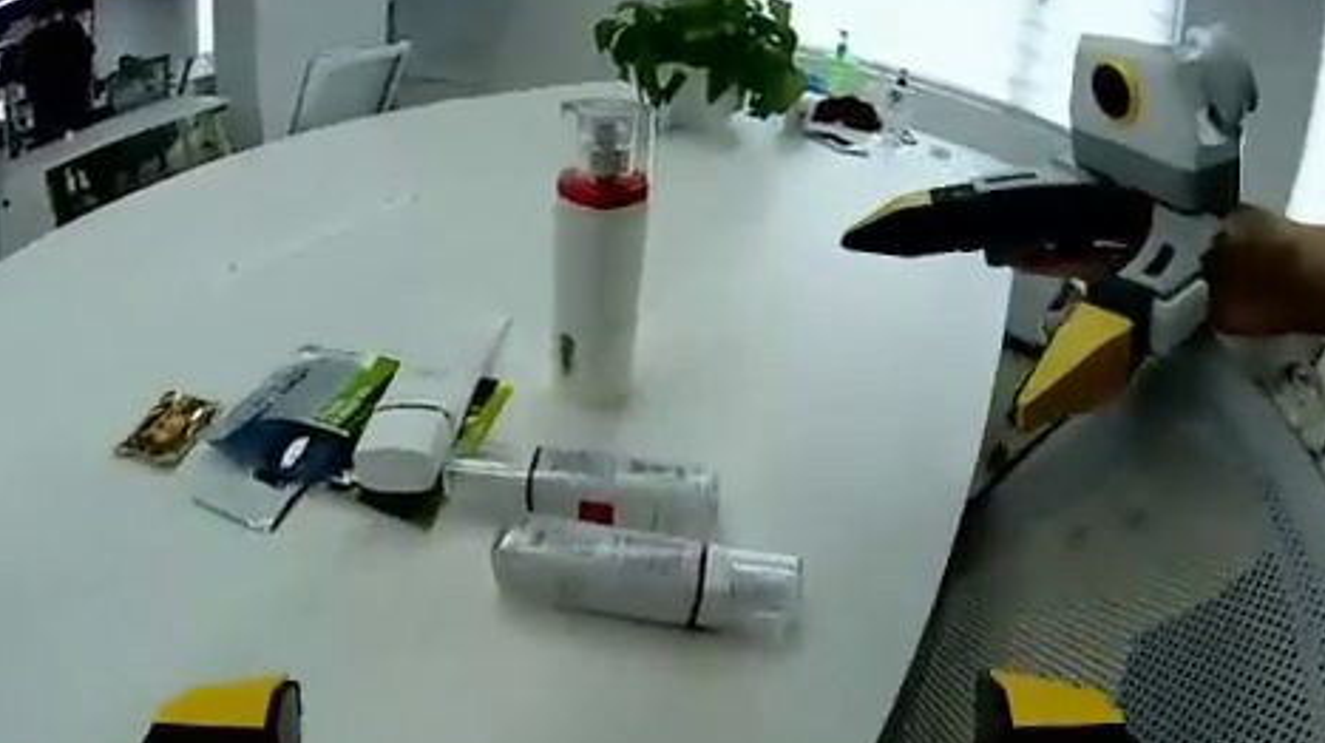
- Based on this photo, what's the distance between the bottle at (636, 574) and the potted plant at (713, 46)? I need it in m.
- 0.928m
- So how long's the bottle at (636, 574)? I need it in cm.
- 12.3cm
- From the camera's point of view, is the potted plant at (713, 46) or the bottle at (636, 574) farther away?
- the potted plant
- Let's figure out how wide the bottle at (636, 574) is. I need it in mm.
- 36mm
